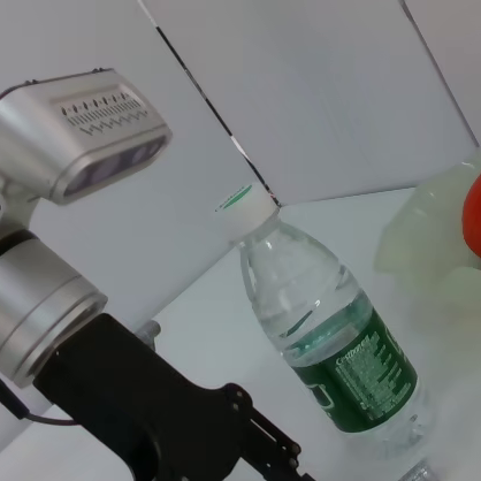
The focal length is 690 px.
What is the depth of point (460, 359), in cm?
45.7
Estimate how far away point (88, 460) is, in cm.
66.0
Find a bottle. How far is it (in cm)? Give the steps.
Pixel: (312, 307)
Edge pixels: (230, 196), (411, 446)
Apparent size = sqrt((411 - 230)**2 + (446 - 196)**2) = 309 px
True size ~ 17.9 cm
Distance from the camera = focal length * true size / apparent size = 690 * 17.9 / 309 = 40.0 cm
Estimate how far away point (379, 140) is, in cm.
76.4
